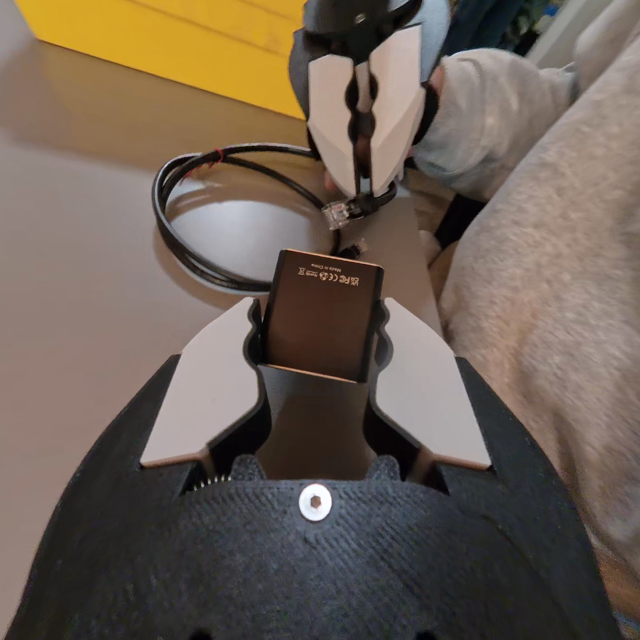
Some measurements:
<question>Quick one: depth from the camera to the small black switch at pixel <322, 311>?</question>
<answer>12.4 cm</answer>
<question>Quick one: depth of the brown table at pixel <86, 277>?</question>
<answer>16.0 cm</answer>
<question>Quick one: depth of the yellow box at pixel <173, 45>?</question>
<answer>24.4 cm</answer>
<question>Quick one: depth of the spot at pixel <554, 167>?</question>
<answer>19.5 cm</answer>
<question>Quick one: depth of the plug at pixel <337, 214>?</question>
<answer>13.3 cm</answer>
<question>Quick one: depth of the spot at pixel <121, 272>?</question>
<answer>16.8 cm</answer>
